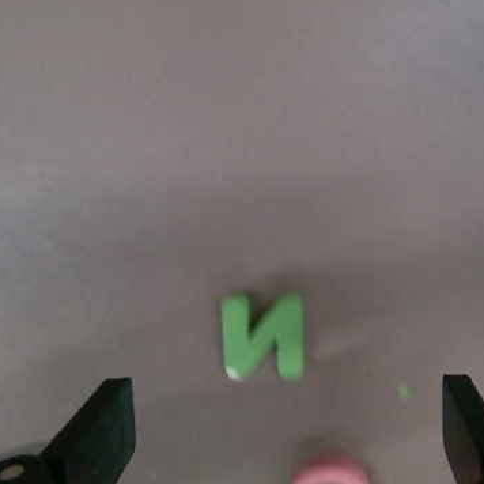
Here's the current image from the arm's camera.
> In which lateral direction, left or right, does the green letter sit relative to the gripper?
left
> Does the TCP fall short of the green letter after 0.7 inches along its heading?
yes
